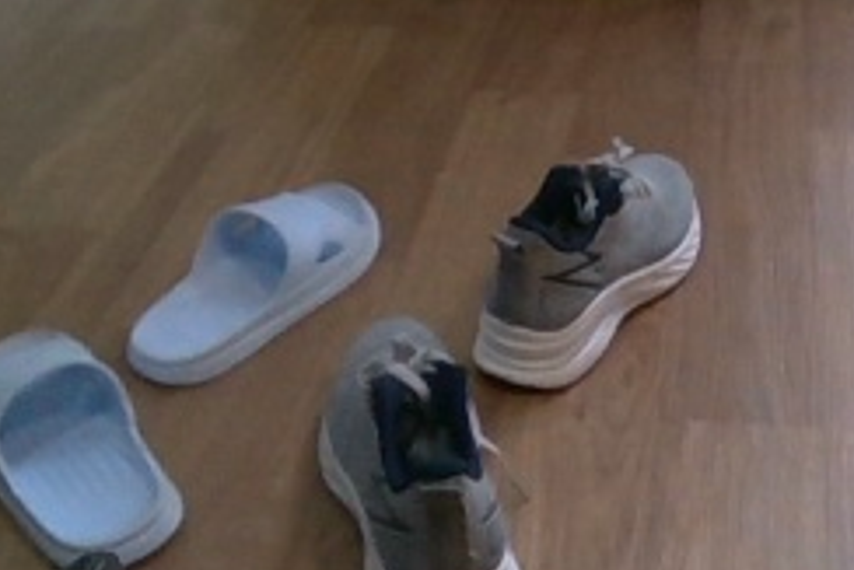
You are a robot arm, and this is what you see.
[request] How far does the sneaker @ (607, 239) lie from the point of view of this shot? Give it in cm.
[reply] 94.9 cm.
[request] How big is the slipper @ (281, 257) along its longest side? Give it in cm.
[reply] 21.0 cm.
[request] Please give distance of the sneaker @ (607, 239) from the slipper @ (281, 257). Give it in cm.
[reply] 24.1 cm.
